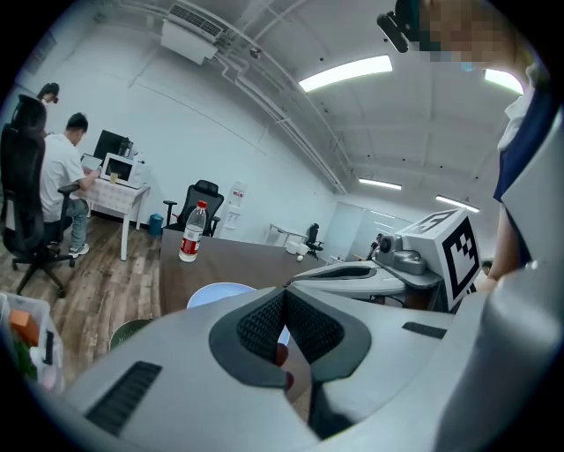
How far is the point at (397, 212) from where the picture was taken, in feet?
Roughly 13.7 feet
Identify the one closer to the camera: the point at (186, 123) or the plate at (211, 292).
The plate at (211, 292)
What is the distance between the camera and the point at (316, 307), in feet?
Roughly 0.2 feet
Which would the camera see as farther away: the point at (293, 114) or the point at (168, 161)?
The point at (293, 114)
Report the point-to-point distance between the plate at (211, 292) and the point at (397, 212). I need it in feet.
Roughly 19.8 feet
